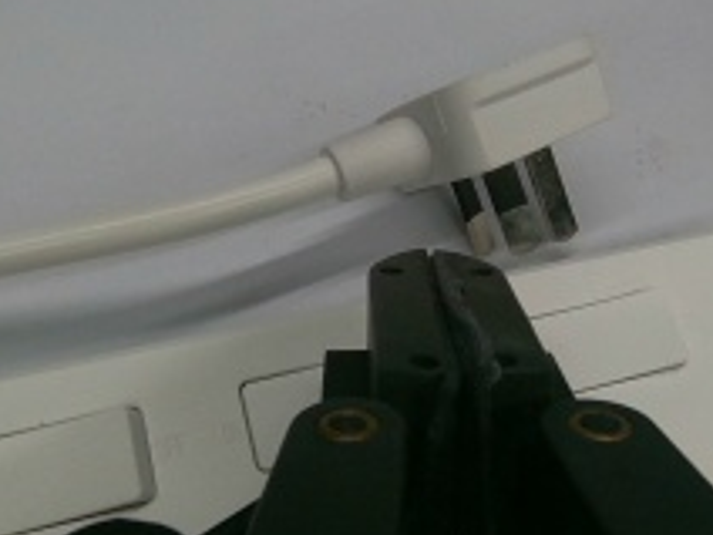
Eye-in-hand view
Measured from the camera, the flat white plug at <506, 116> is 123mm away.
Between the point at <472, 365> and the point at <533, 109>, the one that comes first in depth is the point at <472, 365>.
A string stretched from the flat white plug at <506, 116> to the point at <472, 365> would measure 56mm.
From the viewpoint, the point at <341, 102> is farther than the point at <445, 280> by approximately 62mm.
